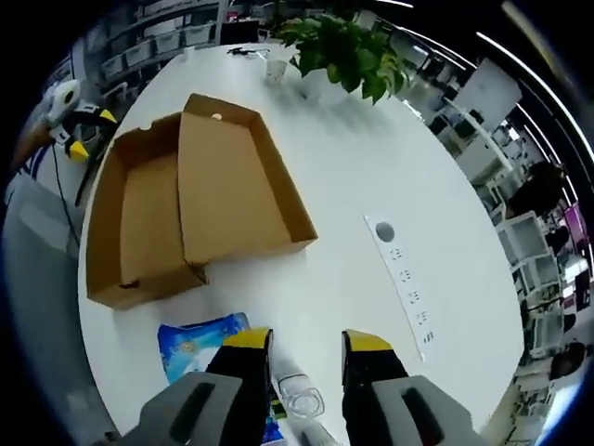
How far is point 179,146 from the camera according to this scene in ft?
0.688

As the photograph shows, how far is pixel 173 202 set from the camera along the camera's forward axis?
266mm

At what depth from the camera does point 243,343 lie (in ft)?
0.276

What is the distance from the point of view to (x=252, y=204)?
0.262m

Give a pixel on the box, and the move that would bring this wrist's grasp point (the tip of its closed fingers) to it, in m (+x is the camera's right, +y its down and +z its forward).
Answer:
(138, 223), offset (-0.286, -0.080, 0.108)

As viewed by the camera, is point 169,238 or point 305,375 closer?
point 305,375

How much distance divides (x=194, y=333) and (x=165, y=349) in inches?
1.84

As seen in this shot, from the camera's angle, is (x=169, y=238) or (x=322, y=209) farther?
(x=322, y=209)

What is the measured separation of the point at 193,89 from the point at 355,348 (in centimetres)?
75.6

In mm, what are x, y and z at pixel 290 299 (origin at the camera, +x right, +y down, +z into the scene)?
(-20, 82, 254)

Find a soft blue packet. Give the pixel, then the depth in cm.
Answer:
(209, 339), 17.7 cm

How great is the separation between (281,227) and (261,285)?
0.087 meters

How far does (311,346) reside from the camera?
233 millimetres

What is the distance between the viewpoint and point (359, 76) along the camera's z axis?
1.151ft

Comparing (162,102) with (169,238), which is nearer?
(169,238)

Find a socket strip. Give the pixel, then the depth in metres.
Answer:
(408, 287), 0.303 metres

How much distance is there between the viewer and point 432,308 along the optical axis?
29.4 cm

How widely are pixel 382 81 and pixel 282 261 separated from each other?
18.58 inches

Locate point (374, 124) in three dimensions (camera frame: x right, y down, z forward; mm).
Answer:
(213, -353, 514)

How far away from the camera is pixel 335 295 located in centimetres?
27.0
